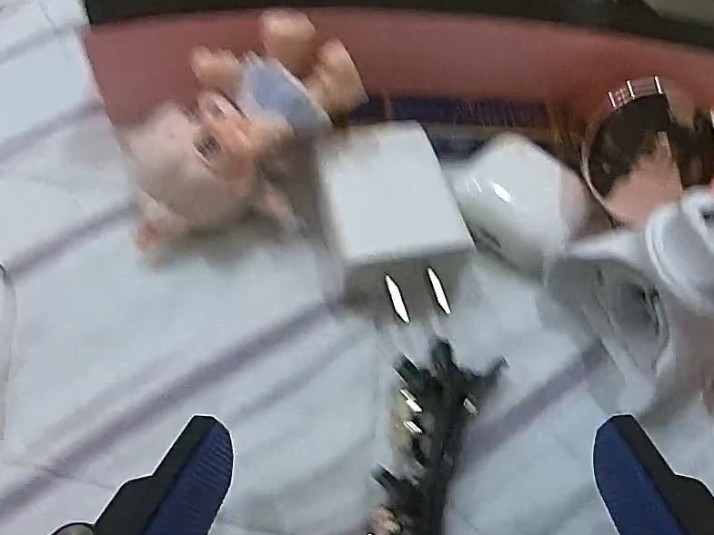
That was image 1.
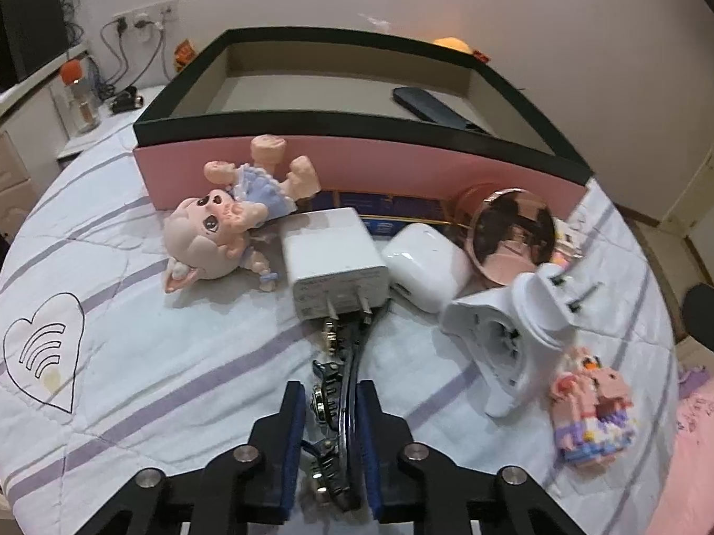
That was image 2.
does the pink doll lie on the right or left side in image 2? left
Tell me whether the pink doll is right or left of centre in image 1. left
